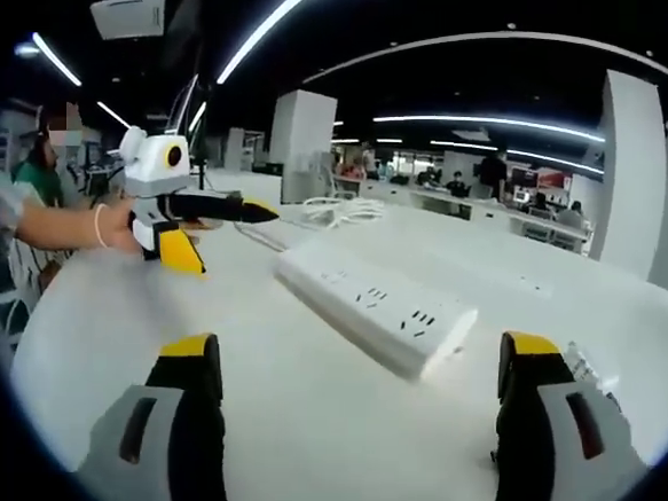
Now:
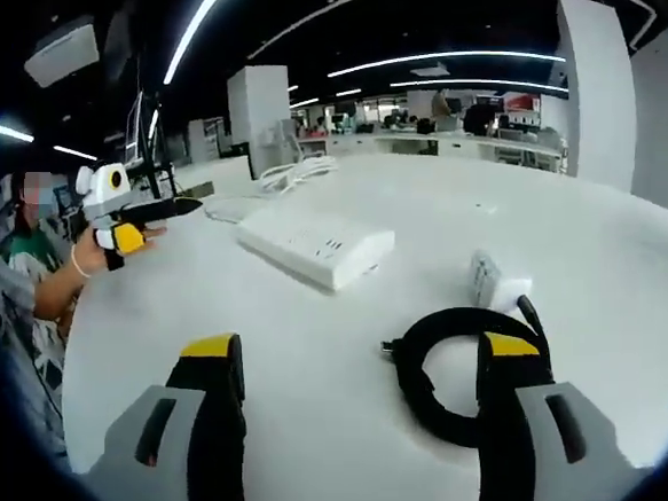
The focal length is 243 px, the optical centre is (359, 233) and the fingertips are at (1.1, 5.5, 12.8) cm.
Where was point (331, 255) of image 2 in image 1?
[422, 332]
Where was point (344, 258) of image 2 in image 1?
[442, 342]
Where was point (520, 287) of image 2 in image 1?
[611, 386]
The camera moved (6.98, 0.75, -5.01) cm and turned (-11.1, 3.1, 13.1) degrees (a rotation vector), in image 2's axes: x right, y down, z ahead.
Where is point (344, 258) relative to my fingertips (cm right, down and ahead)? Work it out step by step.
Same point in image 1: (442, 342)
Lens distortion: too large to triangulate
Estimated depth ≈ 20.4 cm
Right of the camera = (x - centre x) · depth / focal length = (344 - 359) · 20.4 / 243 = -1.3 cm
Down from the camera = (y - centre y) · depth / focal length = (258 - 233) · 20.4 / 243 = 2.1 cm
Offset = (right, down, depth) - fingertips = (-1.3, 2.1, 20.4) - (1.1, 5.5, 12.8) = (-2.4, -3.4, 7.6) cm
If I closed now, would that point be between the fingertips? no
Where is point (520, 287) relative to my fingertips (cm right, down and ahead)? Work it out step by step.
Same point in image 1: (611, 386)
Lens distortion: too large to triangulate
Estimated depth ≈ 13.6 cm
Right of the camera ≈ 11.0 cm
Down from the camera ≈ 3.7 cm
Offset = (right, down, depth) - fingertips = (11.0, 3.7, 13.6) - (1.1, 5.5, 12.8) = (9.9, -1.8, 0.8) cm
If I closed now, would that point be between the fingertips? no
